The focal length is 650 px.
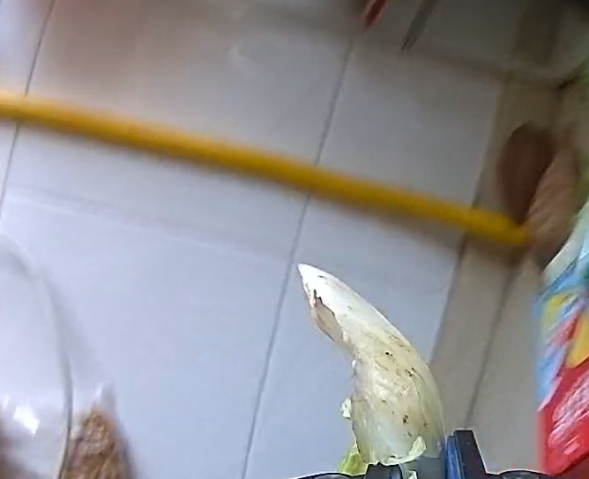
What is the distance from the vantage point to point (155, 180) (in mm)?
506

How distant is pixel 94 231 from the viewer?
1.667 feet

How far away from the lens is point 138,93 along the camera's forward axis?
1.625 ft

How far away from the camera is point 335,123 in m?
0.501

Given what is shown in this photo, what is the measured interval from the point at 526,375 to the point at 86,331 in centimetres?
34.0

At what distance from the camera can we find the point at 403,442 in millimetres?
121

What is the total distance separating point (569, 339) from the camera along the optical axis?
0.972ft

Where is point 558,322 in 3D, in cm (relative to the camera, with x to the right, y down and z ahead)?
(13.2, 4.1, 31.1)

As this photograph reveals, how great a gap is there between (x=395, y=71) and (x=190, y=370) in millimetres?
284

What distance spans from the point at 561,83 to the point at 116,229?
364 millimetres

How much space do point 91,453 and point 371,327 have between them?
422 mm

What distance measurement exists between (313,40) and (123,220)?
0.656 feet

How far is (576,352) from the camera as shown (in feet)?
0.937

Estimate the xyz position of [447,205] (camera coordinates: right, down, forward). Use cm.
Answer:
(11.1, -2.5, 47.5)

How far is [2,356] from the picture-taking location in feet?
1.682

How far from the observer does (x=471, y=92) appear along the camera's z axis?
50.0 cm

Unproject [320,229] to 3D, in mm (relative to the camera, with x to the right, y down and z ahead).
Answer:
(20, -7, 512)

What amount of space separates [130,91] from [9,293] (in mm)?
188
